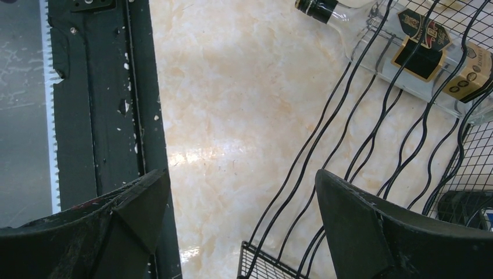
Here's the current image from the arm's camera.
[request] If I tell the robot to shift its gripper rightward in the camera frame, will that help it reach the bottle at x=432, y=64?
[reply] Yes
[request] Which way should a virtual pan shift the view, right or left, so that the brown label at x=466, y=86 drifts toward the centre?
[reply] Right
